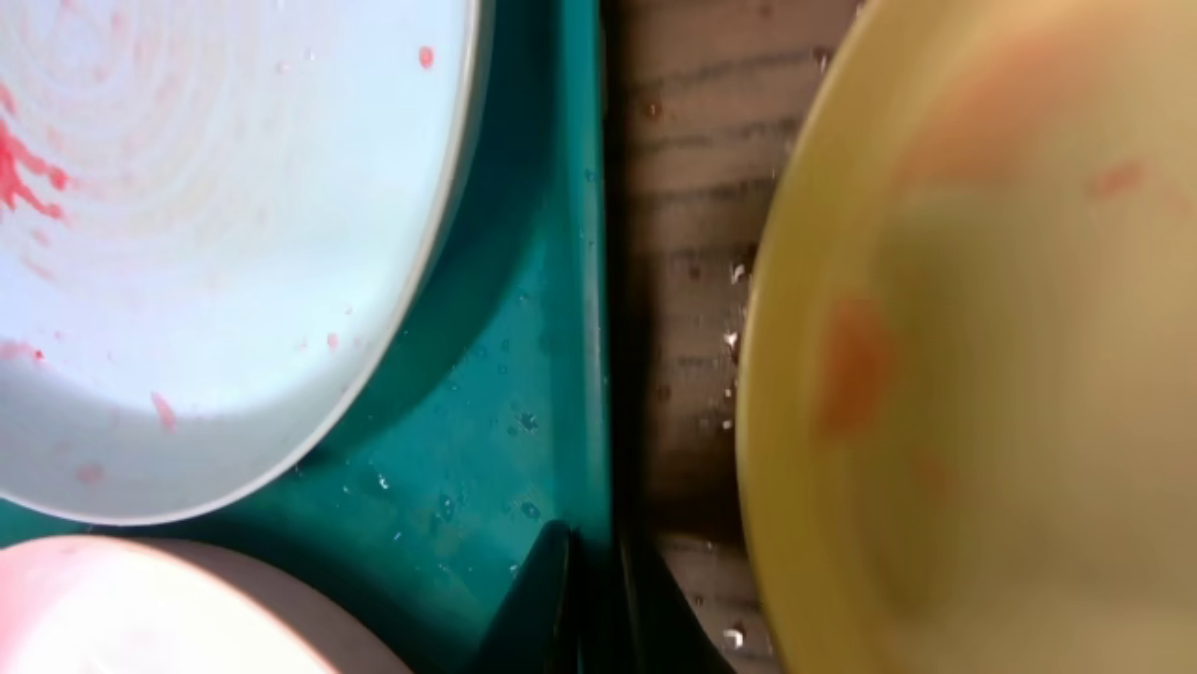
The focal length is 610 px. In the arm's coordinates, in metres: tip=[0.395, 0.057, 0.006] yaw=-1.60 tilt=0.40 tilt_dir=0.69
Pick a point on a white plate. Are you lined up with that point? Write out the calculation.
White plate: pixel (238, 131)
Spot straight below the gripper: (591, 557)
Offset right in the picture ≈ -0.069 m
Offset up in the picture ≈ 0.069 m
Picture right, in the arm's axes = (cos(yaw), sin(yaw)) = (cos(-1.60), sin(-1.60)) = (-0.029, -1.000)
Picture up, in the arm's axes = (-sin(yaw), cos(yaw)) = (1.000, -0.029)
Move = offset right × picture right + offset up × picture up = -0.069 × (-0.029, -1.000) + 0.069 × (1.000, -0.029) = (0.071, 0.067) m
New position = tip + move = (0.395, 0.057) + (0.071, 0.067) = (0.466, 0.124) m
Distance to move = √(0.071² + 0.067²) = 0.098 m
Lined up (within 0.02 m)? 0.098 ≥ 0.02, so no
